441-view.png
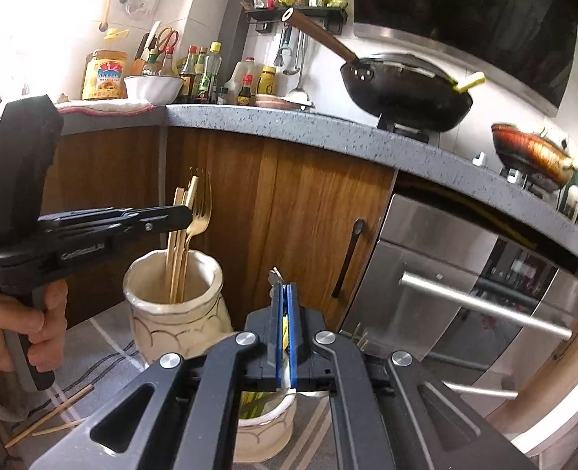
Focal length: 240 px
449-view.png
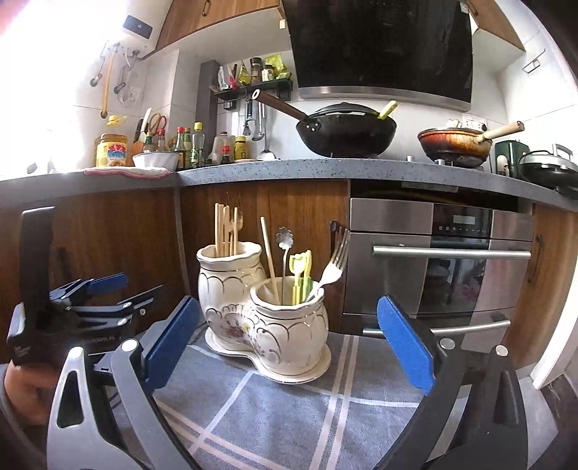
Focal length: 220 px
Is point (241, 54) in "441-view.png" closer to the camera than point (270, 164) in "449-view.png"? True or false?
false

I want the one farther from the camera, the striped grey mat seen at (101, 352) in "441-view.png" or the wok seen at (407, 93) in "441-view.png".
wok

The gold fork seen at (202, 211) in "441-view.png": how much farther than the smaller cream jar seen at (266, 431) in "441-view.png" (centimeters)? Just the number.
8.4

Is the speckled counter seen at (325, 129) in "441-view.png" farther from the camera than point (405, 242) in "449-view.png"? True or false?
false

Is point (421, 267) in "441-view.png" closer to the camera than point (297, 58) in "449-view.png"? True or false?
true

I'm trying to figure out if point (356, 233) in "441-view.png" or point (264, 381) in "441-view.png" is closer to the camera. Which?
point (264, 381) in "441-view.png"

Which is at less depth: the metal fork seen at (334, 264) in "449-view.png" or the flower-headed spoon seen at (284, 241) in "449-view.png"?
metal fork

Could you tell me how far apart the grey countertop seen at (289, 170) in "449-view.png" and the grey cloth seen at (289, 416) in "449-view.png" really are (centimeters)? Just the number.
44.0

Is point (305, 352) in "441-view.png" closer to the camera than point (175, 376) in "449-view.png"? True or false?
true

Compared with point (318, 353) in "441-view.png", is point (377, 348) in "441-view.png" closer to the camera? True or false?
false

